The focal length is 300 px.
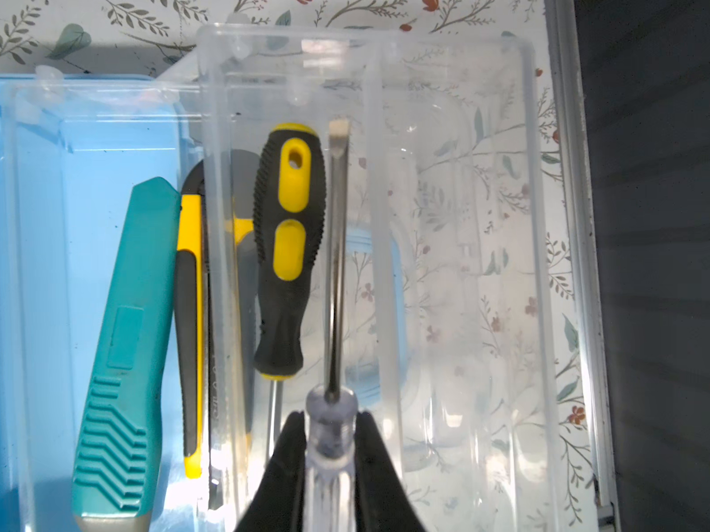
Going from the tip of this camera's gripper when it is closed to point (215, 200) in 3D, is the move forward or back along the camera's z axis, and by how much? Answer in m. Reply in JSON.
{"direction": "forward", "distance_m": 0.035}

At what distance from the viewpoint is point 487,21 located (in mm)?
262

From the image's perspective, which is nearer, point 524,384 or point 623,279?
point 524,384

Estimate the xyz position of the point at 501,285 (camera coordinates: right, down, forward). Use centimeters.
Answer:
(12.2, 1.5, 26.4)

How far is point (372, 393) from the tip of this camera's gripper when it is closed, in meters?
0.153

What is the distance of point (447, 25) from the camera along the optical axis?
25.4cm

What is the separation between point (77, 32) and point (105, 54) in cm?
2.3

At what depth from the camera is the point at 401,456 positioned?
0.243 m

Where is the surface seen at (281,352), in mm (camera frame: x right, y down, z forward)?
(-26, 28, 104)

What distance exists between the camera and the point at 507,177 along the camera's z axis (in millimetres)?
265

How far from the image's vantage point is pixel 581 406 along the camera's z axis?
27.9 centimetres

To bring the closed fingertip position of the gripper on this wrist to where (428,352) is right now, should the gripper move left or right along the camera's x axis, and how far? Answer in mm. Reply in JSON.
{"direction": "right", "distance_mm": 67}

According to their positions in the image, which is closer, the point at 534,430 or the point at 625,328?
the point at 534,430

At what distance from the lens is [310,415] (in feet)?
0.268

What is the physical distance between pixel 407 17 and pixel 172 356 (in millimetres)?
291

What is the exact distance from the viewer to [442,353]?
252 mm

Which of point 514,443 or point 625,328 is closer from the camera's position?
point 514,443

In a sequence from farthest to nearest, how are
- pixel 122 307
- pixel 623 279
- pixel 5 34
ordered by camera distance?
pixel 623 279 → pixel 5 34 → pixel 122 307

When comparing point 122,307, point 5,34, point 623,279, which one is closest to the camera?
point 122,307

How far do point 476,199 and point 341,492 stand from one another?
0.242 m

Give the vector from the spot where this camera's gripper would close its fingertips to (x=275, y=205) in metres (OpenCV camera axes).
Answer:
(-0.018, -0.067, 0.002)

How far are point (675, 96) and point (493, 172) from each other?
0.513 feet

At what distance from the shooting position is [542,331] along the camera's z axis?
0.891 feet

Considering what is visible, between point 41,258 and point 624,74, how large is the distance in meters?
0.509

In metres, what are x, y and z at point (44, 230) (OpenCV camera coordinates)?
(-0.217, -0.023, 0.190)

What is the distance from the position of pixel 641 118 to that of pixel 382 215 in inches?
10.07

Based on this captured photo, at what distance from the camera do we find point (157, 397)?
0.133 m
